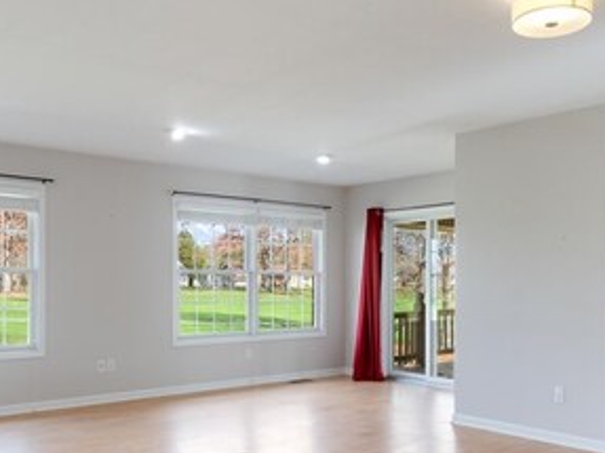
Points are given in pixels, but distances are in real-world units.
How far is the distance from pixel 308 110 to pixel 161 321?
3.31 m

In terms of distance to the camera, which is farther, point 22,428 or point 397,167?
point 397,167

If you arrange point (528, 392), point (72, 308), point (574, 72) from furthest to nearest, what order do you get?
point (72, 308) > point (528, 392) > point (574, 72)

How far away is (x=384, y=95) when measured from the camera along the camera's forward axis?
4.51 m

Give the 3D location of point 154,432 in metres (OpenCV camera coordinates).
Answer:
(-1.20, 1.71, 5.32)

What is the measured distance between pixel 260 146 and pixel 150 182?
1544 mm

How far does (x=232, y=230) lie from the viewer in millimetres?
7877

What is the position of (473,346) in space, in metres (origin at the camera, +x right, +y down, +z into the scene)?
(1.47, 1.03, 5.31)

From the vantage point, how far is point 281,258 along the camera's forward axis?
27.0ft

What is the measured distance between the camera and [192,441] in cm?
502

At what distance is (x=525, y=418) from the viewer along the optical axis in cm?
487

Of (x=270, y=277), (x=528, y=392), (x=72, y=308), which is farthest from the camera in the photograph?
(x=270, y=277)

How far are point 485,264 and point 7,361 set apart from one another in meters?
4.49

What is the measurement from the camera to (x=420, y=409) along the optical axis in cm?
609

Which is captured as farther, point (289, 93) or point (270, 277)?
point (270, 277)

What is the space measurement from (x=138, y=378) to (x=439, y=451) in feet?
12.0

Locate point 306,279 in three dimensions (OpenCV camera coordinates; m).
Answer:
(0.08, 0.71, 8.46)

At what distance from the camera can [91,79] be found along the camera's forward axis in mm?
4339

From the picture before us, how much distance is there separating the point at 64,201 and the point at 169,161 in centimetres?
116

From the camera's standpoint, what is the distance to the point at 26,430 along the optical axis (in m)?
5.46

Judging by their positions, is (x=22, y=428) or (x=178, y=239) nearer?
(x=22, y=428)

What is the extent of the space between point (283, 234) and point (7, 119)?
3654 millimetres

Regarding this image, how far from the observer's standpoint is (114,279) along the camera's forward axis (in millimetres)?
6905
